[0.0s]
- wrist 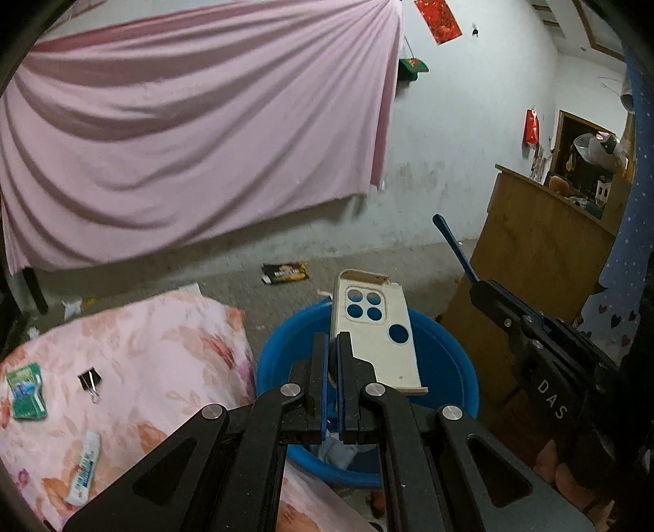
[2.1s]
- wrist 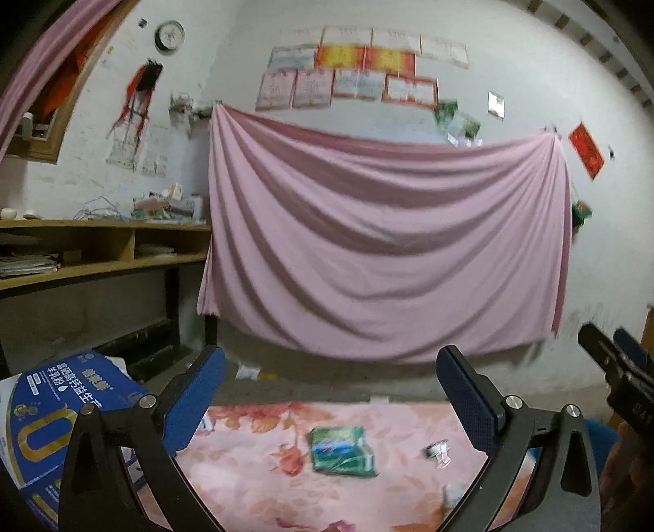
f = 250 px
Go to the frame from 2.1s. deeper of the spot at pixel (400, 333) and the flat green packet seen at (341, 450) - The spot at pixel (400, 333)
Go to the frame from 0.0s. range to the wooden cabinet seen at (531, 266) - 20.4 in
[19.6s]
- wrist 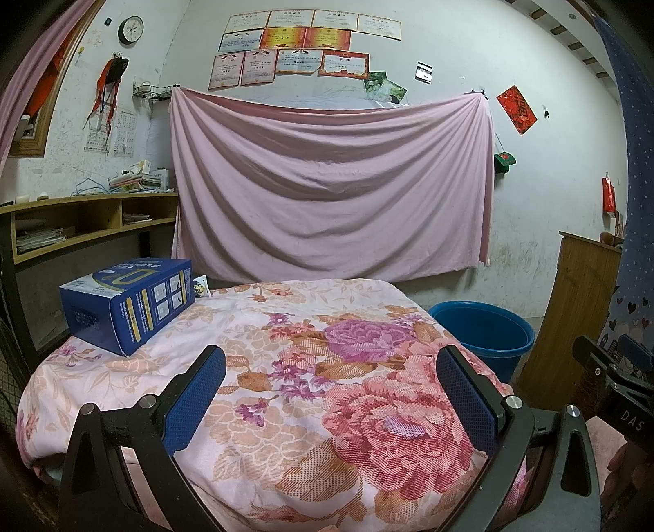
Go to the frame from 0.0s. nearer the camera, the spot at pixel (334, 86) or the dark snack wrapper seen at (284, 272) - The spot at pixel (334, 86)
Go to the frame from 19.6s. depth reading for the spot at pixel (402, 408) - 7.3 in
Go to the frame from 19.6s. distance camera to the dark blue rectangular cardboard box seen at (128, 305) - 8.6 in
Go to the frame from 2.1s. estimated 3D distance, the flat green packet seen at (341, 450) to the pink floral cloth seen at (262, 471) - 3.6 in
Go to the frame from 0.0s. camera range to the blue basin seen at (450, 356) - 12.1 in
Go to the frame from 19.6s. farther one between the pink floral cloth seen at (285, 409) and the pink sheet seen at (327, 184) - The pink sheet
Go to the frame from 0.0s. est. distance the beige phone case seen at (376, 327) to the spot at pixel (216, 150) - 36.0 in
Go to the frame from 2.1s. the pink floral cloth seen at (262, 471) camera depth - 7.1 in
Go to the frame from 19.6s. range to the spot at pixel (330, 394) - 8.3 in
